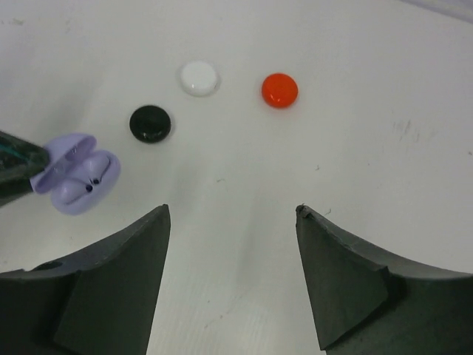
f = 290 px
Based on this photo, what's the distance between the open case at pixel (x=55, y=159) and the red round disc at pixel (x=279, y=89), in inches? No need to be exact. 11 inches
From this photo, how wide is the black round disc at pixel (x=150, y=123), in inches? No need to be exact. 2 inches
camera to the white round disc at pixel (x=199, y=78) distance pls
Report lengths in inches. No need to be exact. 15 inches
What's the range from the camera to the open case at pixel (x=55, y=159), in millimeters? 165 millimeters
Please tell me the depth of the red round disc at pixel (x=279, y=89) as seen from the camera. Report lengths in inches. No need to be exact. 15 inches
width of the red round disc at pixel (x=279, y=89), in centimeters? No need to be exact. 5 centimeters
